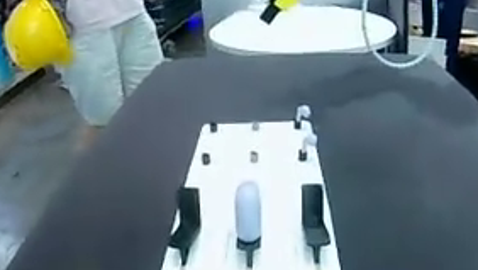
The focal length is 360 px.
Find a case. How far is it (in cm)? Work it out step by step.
Position in the image: (248, 209)
Endpoints: (248, 180), (248, 250)
Apparent span = 250 − 180 = 70 px
Actual span ≈ 5.9 cm
Distance = focal length × actual span / apparent span = 360 × 5.9 / 70 = 30.3 cm
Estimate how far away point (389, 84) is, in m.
0.638
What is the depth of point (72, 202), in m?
0.395
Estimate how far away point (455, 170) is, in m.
0.400
